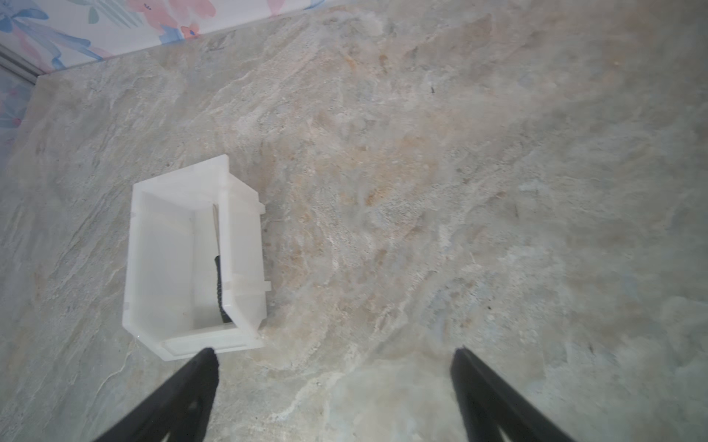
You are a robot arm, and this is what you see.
Give the along-axis distance from the fingertip plane to the white bin at pixel 170,307.

145 millimetres

Is the white bin at pixel 170,307 positioned to the left or right of the gripper in this frame?

left

